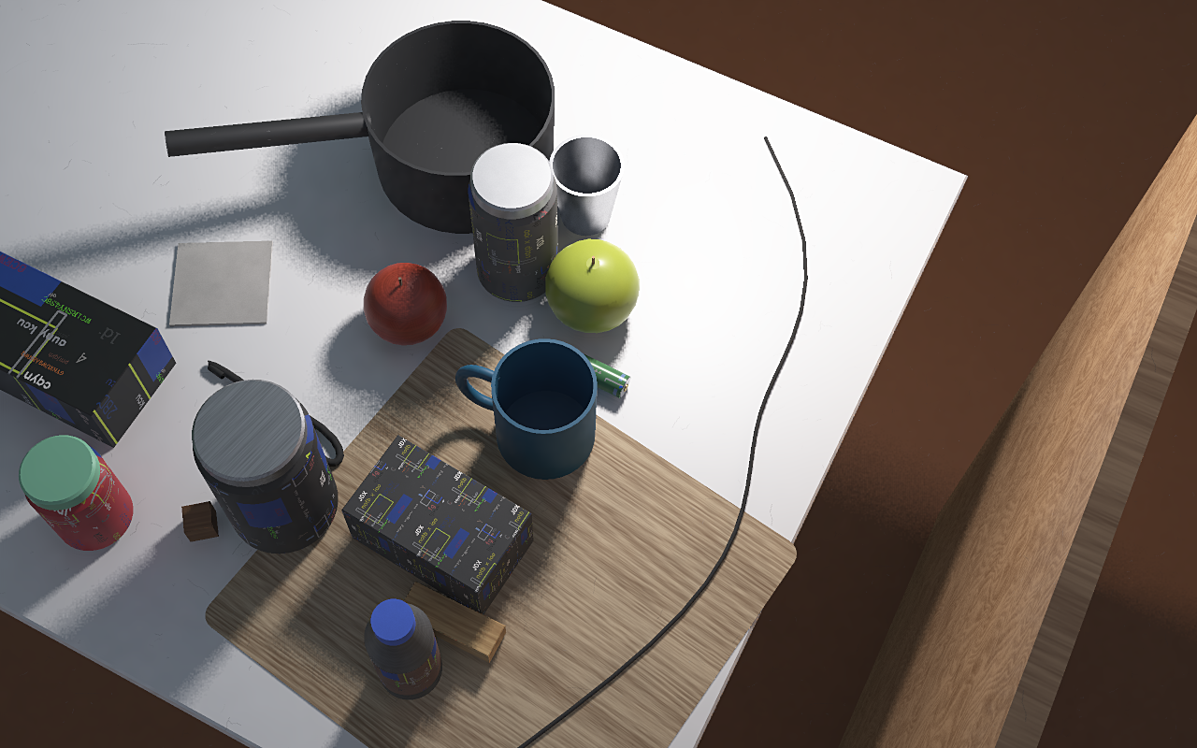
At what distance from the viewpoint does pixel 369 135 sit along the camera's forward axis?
121.9cm

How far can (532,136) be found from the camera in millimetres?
1325

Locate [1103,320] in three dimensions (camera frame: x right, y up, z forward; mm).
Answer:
(406, 43, 1128)

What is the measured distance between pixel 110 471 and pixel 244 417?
0.491 ft

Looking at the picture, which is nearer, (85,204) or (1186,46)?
(85,204)

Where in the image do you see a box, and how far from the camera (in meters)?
(439, 525), 1.083 meters

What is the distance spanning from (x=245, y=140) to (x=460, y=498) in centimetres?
36.4

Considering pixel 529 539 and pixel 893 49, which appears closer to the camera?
pixel 529 539

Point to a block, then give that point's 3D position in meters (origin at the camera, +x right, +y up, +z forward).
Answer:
(199, 521), at (-0.319, -0.118, 1.124)

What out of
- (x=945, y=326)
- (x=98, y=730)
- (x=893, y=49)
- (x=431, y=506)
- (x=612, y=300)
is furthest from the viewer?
(x=893, y=49)

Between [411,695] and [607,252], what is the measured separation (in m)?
0.396

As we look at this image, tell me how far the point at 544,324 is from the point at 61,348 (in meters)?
0.402

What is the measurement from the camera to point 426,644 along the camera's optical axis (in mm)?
1009

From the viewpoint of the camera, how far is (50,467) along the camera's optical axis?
105.8 centimetres

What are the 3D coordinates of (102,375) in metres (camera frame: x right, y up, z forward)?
(-0.401, -0.001, 1.135)

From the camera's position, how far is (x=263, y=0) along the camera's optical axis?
1398 millimetres

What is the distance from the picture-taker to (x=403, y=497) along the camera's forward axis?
3.584 feet

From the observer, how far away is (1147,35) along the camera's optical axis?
2.332 m

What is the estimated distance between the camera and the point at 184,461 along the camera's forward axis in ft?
3.844
